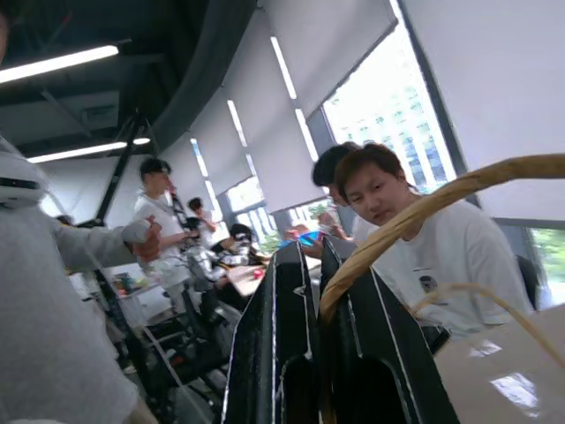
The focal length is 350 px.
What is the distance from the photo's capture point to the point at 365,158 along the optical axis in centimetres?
84.8

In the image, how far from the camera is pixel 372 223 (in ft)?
2.946

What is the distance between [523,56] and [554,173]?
1205 mm

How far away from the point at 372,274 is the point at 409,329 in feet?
0.041

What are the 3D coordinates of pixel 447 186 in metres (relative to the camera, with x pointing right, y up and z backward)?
(0.031, 0.005, -0.064)

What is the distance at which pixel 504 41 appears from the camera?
39.71 inches

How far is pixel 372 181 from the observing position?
837mm

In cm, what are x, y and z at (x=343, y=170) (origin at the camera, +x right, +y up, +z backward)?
(16.3, 10.3, -86.4)

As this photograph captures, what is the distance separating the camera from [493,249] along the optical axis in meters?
0.806

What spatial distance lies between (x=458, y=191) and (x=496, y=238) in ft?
2.932

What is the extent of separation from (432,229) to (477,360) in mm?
379

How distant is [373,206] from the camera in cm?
83.6

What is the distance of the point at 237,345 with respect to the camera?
0.214 ft

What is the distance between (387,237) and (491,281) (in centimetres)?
88.7

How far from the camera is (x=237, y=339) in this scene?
2.64 inches

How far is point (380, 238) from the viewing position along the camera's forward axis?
0.227 ft

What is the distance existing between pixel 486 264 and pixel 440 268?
0.099 m

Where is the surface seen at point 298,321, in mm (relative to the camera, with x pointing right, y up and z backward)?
(4, -19, -62)
